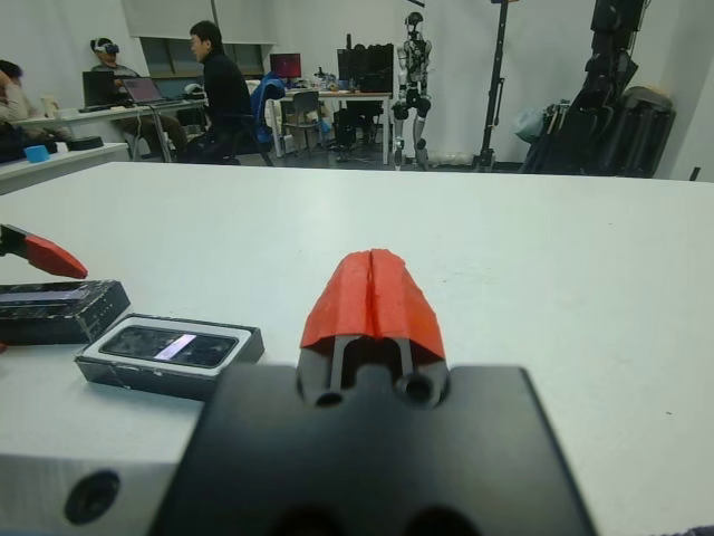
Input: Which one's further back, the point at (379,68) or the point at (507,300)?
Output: The point at (379,68)
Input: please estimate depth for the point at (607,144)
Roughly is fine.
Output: 7 feet
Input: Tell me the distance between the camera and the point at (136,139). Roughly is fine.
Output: 9 feet
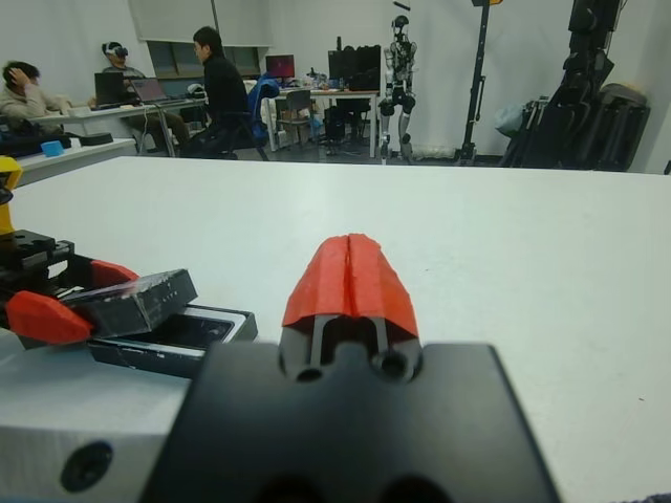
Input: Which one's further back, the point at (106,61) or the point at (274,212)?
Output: The point at (106,61)
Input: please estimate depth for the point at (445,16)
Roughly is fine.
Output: 8 feet
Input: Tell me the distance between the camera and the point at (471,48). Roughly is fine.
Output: 8 feet
